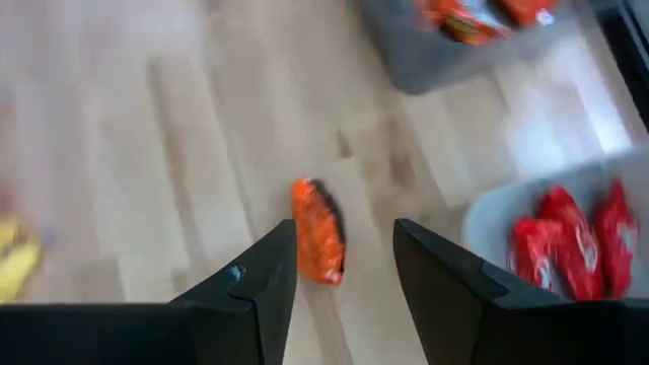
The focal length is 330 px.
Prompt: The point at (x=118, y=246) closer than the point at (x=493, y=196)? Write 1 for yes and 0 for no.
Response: 1

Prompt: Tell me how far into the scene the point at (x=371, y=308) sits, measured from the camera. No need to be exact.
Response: ~0.23 m

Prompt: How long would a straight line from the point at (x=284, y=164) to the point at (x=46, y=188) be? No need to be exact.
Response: ~0.16 m

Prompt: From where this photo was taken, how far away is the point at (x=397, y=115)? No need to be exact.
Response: ~0.26 m

